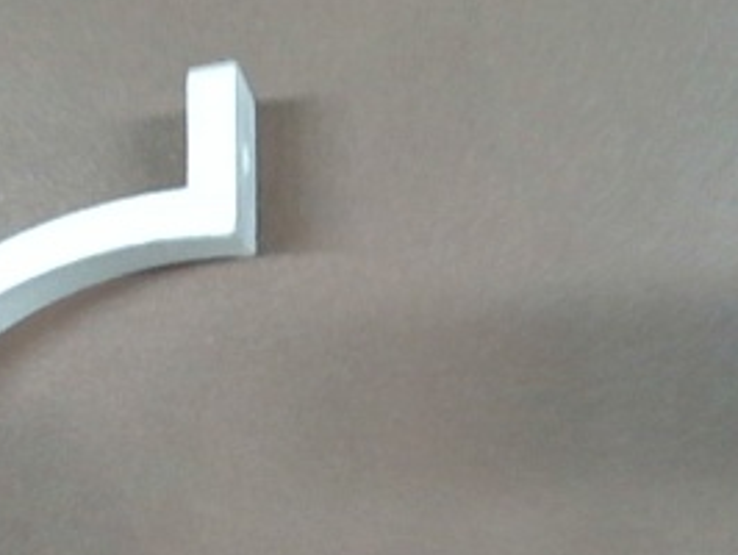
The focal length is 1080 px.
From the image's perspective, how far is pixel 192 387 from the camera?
0.180m

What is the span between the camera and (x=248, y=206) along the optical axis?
167 mm

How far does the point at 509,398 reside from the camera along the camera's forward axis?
181 millimetres

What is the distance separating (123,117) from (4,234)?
28mm

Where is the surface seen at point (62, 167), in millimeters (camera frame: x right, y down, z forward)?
(-52, -19, 181)

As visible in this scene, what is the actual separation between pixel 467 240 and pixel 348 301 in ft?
0.072

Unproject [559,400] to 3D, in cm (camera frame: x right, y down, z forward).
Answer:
(3.1, 2.1, 18.2)

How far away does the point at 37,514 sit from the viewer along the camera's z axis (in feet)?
0.585

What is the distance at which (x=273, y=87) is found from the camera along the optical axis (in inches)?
7.17

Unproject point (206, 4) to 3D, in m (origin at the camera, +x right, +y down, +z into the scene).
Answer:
(-0.027, -0.045, 0.182)

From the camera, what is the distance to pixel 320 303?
181 millimetres

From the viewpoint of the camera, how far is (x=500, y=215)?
0.598 ft

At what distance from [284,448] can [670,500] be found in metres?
0.064

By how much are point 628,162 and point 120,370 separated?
0.090 m

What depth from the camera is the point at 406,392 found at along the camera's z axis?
0.181m

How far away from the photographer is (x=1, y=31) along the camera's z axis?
18.1 centimetres
